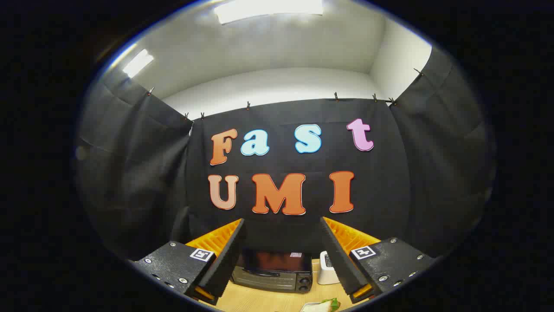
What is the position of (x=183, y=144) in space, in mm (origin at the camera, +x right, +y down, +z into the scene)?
(-891, -180, 1055)

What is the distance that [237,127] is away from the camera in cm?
106.0

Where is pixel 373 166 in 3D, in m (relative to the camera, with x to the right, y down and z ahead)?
(0.601, 0.033, 0.785)

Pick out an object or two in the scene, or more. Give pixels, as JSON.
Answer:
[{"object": "wooden table", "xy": [255, 301]}, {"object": "food", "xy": [323, 306]}, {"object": "small white appliance", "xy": [326, 269]}, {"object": "dark toaster oven", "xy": [273, 273]}]

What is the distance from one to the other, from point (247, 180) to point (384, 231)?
3.310ft

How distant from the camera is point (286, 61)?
178.6 centimetres

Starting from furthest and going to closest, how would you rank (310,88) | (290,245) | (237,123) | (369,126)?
1. (310,88)
2. (237,123)
3. (369,126)
4. (290,245)

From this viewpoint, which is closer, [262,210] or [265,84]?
[262,210]

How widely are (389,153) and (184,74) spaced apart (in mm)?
3143

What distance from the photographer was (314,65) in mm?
1852

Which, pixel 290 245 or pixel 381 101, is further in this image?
pixel 381 101

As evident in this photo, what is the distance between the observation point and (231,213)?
0.850 metres

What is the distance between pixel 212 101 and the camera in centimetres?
180.1

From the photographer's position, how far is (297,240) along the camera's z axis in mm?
725

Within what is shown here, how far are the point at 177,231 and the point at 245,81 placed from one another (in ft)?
7.839

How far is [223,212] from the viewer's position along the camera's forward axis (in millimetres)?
862

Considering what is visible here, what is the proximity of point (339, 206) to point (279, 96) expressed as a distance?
5.271ft

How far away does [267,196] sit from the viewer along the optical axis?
84.1cm
